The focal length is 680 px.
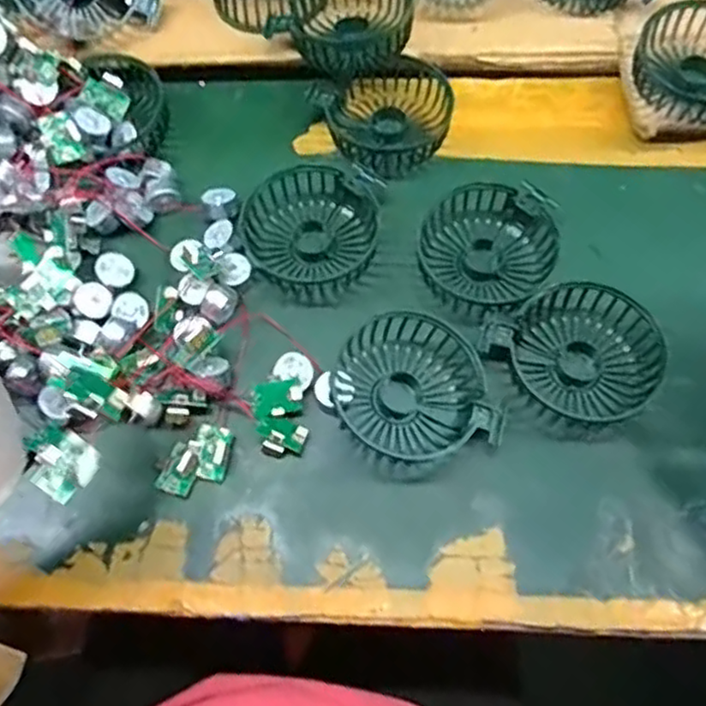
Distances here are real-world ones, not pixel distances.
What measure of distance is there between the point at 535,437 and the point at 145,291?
25.5cm

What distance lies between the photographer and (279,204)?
468 mm

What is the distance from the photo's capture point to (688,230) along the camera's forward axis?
0.469 meters

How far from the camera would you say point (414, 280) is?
453mm

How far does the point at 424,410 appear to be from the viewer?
0.405 metres

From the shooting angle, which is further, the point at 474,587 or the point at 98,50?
the point at 98,50

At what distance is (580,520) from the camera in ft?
1.258

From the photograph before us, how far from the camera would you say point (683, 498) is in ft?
1.278

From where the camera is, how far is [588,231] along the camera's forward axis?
1.549 ft

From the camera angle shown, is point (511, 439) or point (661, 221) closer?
point (511, 439)

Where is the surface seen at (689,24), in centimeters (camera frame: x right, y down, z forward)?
(24.1, -23.6, 49.1)

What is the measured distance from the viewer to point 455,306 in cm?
44.4

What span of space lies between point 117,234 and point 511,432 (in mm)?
291

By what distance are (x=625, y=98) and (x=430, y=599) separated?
15.06 inches

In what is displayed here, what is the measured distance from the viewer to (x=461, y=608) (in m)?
0.367

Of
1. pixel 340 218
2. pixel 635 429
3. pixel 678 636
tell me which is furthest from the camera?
pixel 340 218

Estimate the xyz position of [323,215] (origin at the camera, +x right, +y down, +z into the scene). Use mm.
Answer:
(-20, -95, 470)

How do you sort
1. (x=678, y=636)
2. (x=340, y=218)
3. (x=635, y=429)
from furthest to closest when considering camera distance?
1. (x=340, y=218)
2. (x=635, y=429)
3. (x=678, y=636)

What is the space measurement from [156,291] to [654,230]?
0.337 meters

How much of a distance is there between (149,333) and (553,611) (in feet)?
0.932

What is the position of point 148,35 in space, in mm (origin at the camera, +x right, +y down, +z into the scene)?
(-155, -240, 517)

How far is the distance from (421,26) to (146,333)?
1.008 feet

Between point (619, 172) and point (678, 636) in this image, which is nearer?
point (678, 636)
